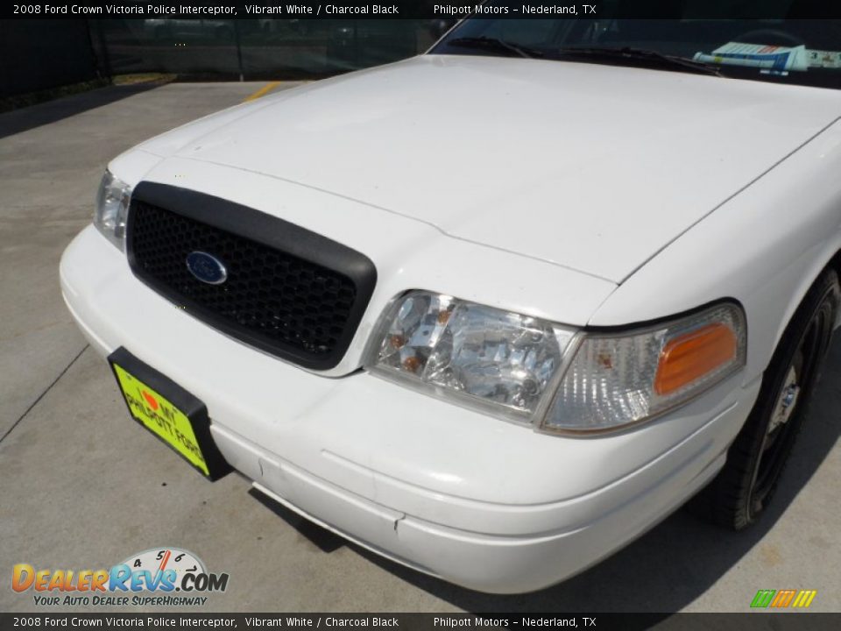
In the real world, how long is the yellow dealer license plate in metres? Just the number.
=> 0.33
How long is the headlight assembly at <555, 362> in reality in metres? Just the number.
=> 0.64
